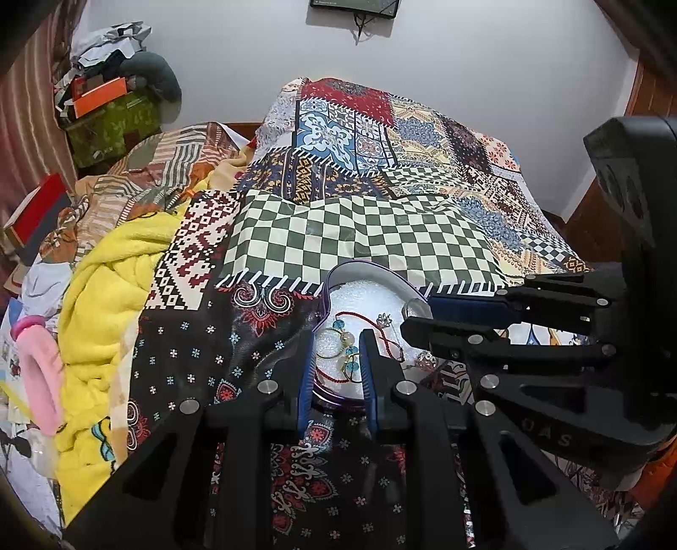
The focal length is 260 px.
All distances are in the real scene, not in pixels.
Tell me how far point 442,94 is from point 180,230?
1.47 metres

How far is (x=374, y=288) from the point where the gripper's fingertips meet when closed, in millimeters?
66

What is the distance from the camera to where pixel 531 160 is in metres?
1.33

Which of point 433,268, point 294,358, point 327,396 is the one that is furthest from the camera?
point 433,268

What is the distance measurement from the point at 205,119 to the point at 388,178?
1.35m

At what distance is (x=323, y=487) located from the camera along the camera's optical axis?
4.29 inches

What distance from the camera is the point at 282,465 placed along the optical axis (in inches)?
4.65

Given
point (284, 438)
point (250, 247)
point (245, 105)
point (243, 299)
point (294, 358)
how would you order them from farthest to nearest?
1. point (245, 105)
2. point (250, 247)
3. point (243, 299)
4. point (294, 358)
5. point (284, 438)

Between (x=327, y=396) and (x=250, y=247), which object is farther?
(x=250, y=247)

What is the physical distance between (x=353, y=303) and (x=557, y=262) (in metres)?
0.37

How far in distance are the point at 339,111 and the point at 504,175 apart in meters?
0.48

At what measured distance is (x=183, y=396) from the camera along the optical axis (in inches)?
5.49

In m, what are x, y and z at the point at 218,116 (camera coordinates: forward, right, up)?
(1.169, -0.687, 0.888)

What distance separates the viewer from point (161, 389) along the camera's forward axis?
5.51 inches

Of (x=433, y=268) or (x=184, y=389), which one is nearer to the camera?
(x=184, y=389)

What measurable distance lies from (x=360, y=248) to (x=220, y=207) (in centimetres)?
15.5

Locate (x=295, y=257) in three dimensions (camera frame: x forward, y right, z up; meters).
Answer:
(0.207, -0.035, 0.012)

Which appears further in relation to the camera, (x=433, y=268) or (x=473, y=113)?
(x=473, y=113)

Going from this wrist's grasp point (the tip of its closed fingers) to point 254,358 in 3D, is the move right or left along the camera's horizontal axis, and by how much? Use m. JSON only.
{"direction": "left", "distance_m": 0.055}

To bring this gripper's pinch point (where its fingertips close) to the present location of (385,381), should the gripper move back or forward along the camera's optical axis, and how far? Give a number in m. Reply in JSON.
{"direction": "back", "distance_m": 0.047}

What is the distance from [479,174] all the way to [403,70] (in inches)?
36.18

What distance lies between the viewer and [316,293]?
0.650 feet

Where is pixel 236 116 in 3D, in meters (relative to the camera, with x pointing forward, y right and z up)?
(1.188, -0.577, 0.880)

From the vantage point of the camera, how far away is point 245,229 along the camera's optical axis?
0.21 m

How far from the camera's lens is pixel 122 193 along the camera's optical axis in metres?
0.45

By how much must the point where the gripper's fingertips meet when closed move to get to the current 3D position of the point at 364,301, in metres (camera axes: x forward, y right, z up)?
(0.049, 0.018, 0.015)

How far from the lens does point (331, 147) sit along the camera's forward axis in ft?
1.38
